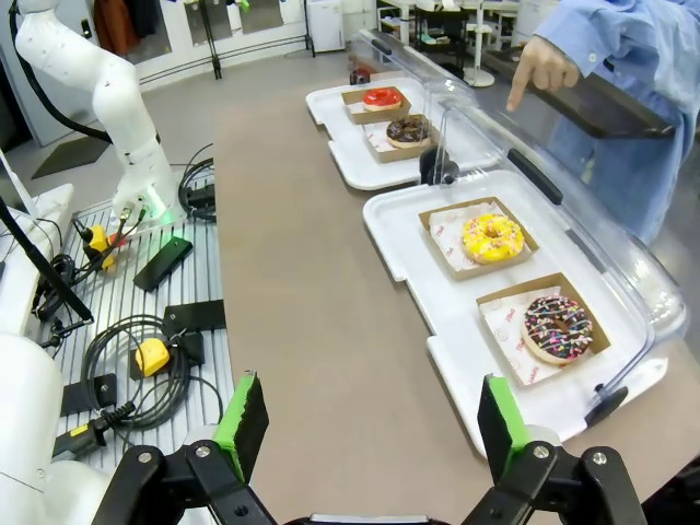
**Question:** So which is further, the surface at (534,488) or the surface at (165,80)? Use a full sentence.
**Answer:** Of the two, the surface at (534,488) and the surface at (165,80), the farther is the surface at (165,80).

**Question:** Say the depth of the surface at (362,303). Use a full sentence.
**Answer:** From the look of it, the surface at (362,303) is 535 millimetres from the camera.

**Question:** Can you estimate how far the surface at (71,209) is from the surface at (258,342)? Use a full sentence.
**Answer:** Measured in 3D, the distance from the surface at (258,342) to the surface at (71,209) is 889 millimetres.

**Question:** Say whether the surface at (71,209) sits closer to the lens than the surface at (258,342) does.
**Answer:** No

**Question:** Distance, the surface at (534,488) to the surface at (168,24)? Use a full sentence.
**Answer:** A string stretched from the surface at (534,488) to the surface at (168,24) would measure 4521 millimetres.

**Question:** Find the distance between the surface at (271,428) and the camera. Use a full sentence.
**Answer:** The depth at the surface at (271,428) is 427 millimetres.

